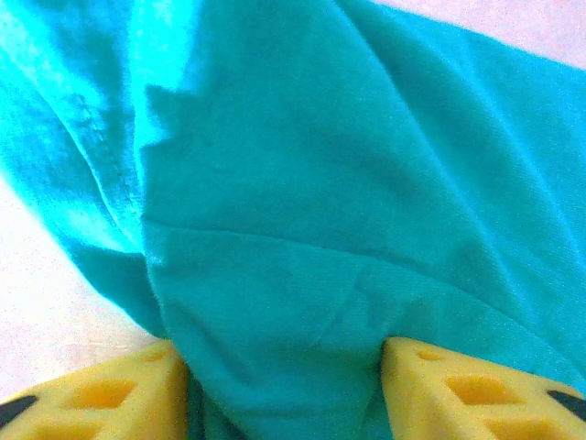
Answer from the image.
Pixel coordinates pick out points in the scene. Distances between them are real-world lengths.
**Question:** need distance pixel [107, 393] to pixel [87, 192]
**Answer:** About 4.1cm.

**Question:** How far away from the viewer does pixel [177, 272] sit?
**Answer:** About 7.3cm.

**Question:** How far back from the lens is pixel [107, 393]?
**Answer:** About 7.1cm.

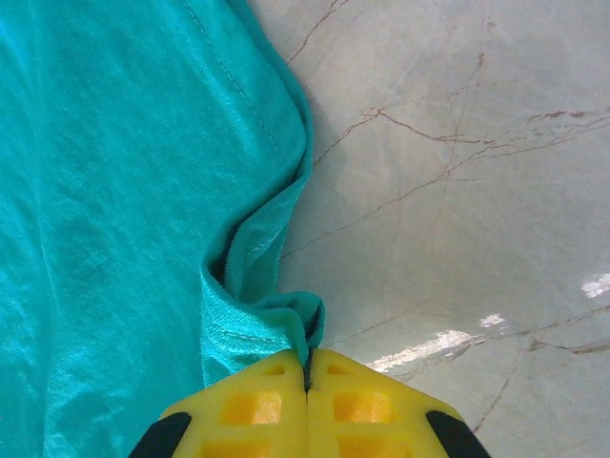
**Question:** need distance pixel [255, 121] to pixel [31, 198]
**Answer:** About 11.2cm.

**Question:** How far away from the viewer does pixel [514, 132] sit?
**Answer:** About 8.1cm.

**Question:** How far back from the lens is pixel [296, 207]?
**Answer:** About 10.8cm.

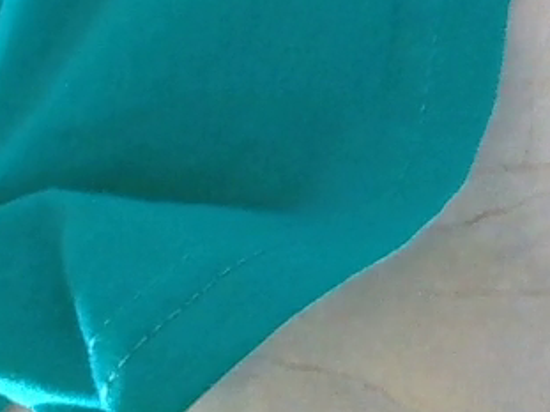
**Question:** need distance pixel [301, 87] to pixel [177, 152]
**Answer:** About 2.4cm.

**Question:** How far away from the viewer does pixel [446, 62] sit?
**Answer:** About 11.8cm.

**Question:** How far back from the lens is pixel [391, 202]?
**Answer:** About 12.0cm.

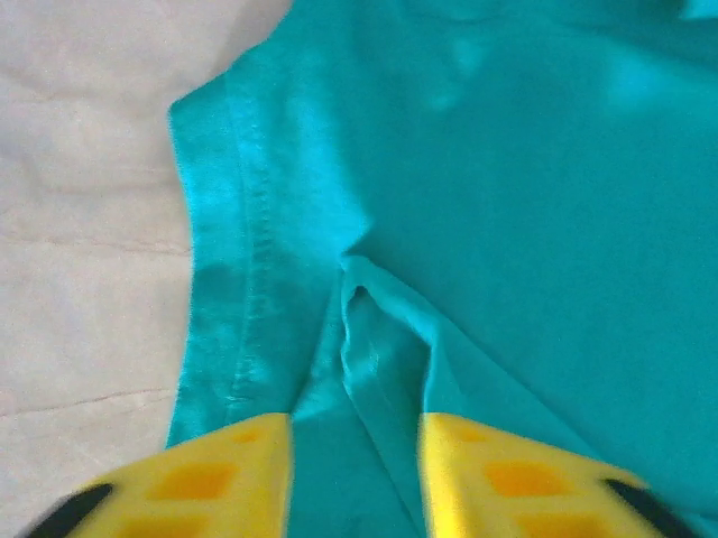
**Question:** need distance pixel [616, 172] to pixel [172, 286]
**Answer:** About 15.7cm.

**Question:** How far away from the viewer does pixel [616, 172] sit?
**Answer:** About 15.8cm.

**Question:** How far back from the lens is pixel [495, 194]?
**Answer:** About 14.9cm.

